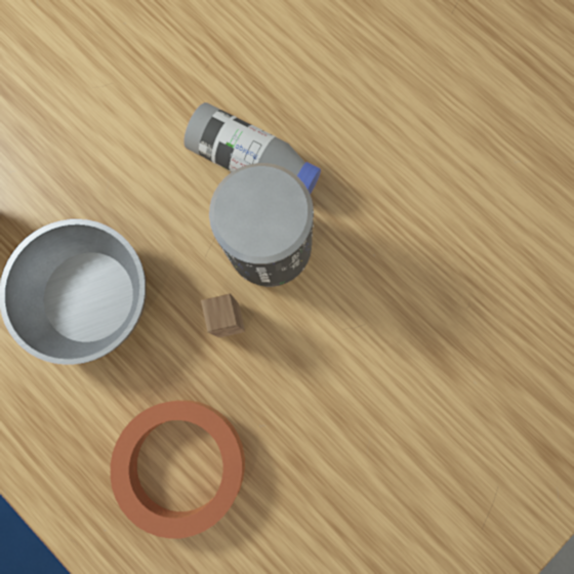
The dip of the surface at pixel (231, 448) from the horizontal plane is 0°.
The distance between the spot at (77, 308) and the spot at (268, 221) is 8.1 inches.
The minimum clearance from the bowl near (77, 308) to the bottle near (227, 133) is 3.8 inches.
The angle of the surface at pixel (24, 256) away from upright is 11°.
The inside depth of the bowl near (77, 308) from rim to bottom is 1.4 inches.
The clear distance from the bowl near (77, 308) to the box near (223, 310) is 1.9 inches.
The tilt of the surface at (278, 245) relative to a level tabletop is 0°.
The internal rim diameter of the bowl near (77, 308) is 4.4 inches.
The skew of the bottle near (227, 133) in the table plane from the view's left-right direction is 28°.
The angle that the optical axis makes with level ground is 81°.
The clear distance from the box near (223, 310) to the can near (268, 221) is 0.8 inches.
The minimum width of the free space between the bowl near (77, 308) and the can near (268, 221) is 2.7 inches.
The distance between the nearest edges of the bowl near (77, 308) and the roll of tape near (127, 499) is 2.2 inches.
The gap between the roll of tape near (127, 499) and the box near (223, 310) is 2.2 inches.
